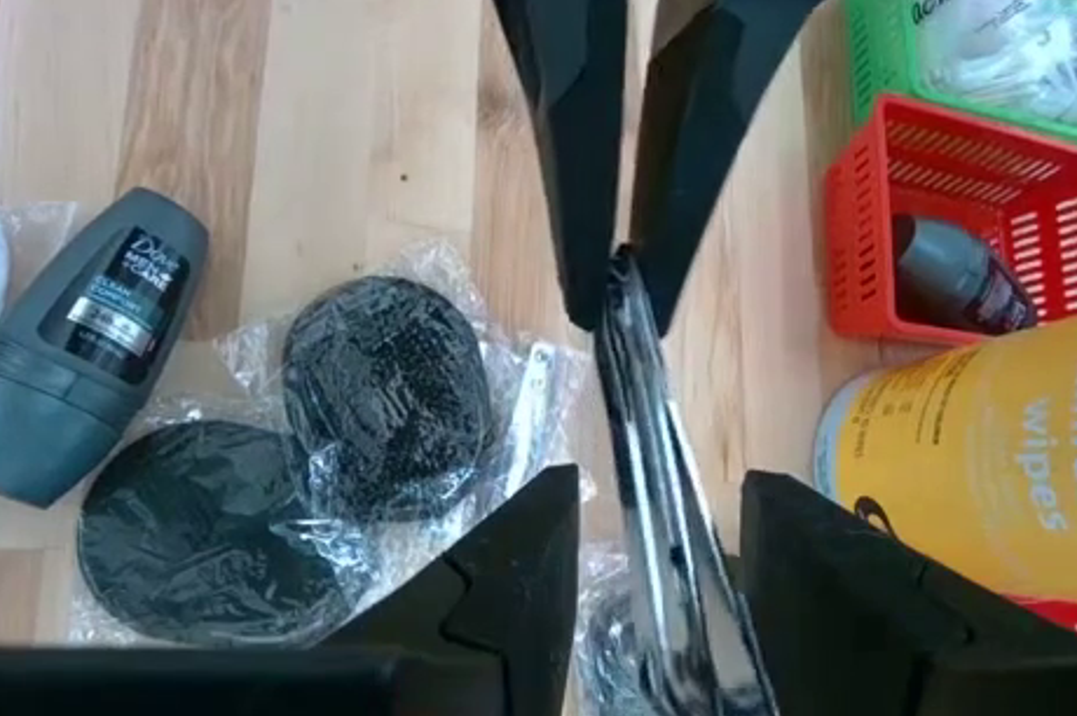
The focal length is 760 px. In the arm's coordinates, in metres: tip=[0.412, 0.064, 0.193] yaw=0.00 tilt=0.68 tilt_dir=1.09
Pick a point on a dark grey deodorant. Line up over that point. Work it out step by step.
Dark grey deodorant: at (73, 349)
Where the gripper would land: (664, 495)
Offset right in the image ≈ -0.117 m
Offset up in the image ≈ 0.050 m
Image right, in the arm's axes = (cos(yaw), sin(yaw)) = (cos(0.00), sin(0.00)) = (1.000, 0.000)
Image up, in the arm's axes = (-sin(yaw), cos(yaw)) = (0.000, 1.000)
Move = offset right × image right + offset up × image up = -0.117 × (1.000, 0.000) + 0.050 × (0.000, 1.000) = (-0.117, 0.050) m
Goal = tip + move = (0.412, 0.064) + (-0.117, 0.050) = (0.295, 0.114) m
Length of the move = √((-0.117)² + 0.050²) = 0.127 m
Lined up already (within 0.02 m)? 0.127 ≥ 0.02, so no
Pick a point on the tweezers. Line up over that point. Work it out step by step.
Tweezers: at (661, 478)
Where the gripper would land: (664, 495)
Offset right in the image ≈ 0.000 m
Offset up in the image ≈ 0.003 m
Image right, in the arm's axes = (cos(yaw), sin(yaw)) = (cos(0.00), sin(0.00)) = (1.000, 0.000)
Image up, in the arm's axes = (-sin(yaw), cos(yaw)) = (0.000, 1.000)
Move = offset right × image right + offset up × image up = 0.000 × (1.000, 0.000) + 0.003 × (0.000, 1.000) = (0.000, 0.003) m
Goal = tip + move = (0.412, 0.064) + (0.000, 0.003) = (0.412, 0.067) m
Length of the move = √(0.000² + 0.003²) = 0.003 m
Lined up already (within 0.02 m)? 0.003 < 0.02, so yes
